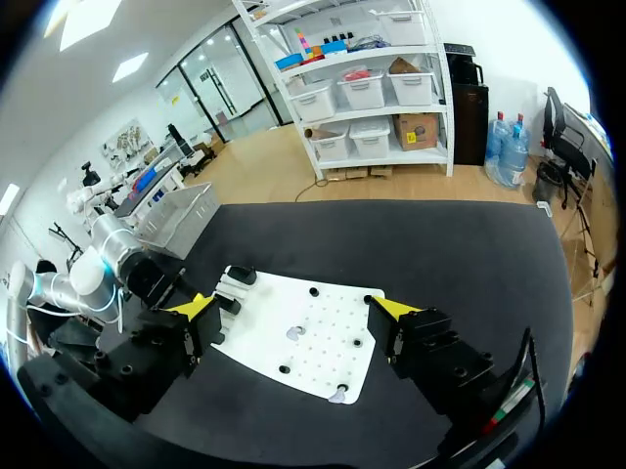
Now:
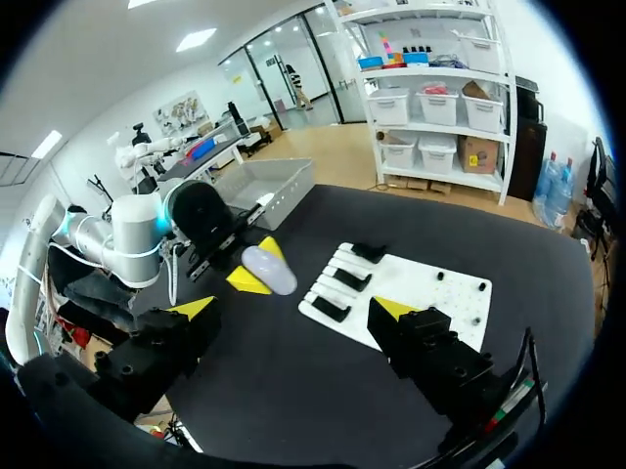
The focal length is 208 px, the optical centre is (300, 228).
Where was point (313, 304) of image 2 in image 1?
hidden
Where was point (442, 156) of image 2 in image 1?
[376, 140]
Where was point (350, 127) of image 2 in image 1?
[288, 128]
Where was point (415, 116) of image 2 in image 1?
[342, 106]
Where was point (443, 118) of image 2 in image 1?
[370, 102]
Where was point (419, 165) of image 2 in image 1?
[354, 154]
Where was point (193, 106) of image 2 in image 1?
[136, 134]
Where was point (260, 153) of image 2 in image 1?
[205, 171]
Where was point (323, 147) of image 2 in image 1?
[263, 153]
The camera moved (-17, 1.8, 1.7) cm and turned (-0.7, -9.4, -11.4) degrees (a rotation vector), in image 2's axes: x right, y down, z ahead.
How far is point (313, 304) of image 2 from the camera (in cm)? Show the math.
Same point in image 1: hidden, so can't triangulate
Depth by eye: about 29.7 cm
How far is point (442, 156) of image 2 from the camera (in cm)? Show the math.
Same point in image 1: (376, 140)
Lens distortion: too large to triangulate
Depth by eye: about 122.3 cm
